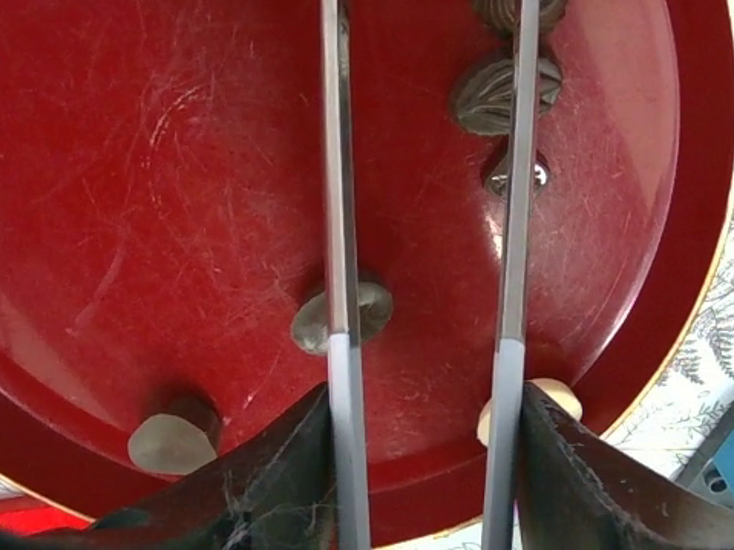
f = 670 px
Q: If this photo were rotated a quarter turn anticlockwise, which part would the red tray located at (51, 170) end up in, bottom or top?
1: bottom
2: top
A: 1
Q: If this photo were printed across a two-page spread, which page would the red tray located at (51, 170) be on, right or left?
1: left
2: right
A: 1
